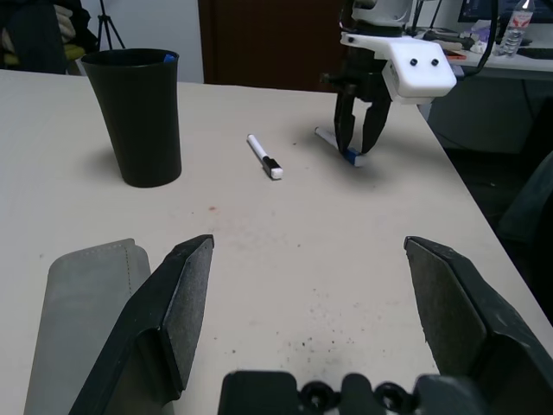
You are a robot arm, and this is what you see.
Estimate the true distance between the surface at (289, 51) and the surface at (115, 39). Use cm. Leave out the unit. 97.2
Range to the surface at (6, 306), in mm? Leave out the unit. 211
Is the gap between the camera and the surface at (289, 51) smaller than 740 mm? no
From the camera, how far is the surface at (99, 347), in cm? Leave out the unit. 16.0
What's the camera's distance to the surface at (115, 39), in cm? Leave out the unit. 185.9
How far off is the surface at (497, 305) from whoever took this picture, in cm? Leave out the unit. 7.8
